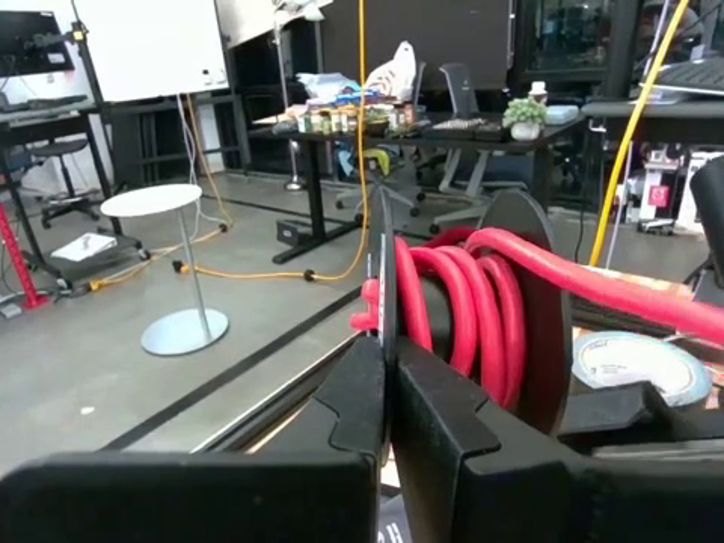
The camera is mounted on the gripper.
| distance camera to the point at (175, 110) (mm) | 4765 |
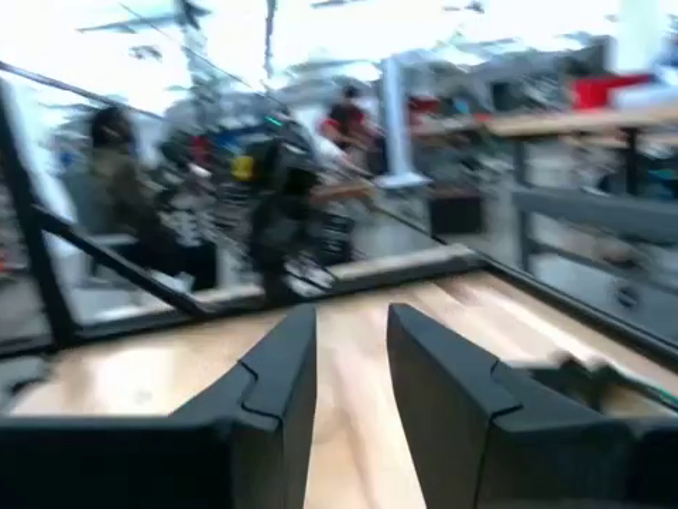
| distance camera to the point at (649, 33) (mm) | 3087 |
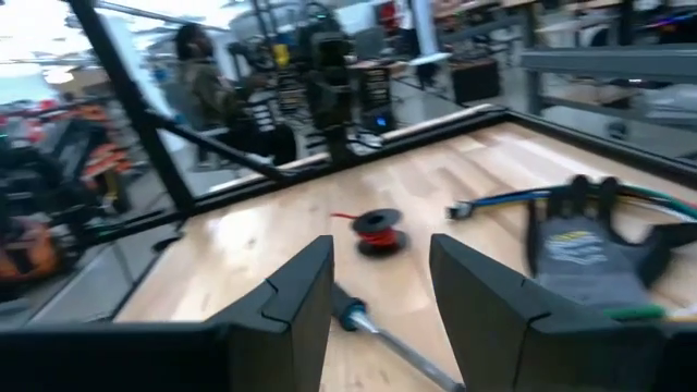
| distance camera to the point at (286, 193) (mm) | 735 |
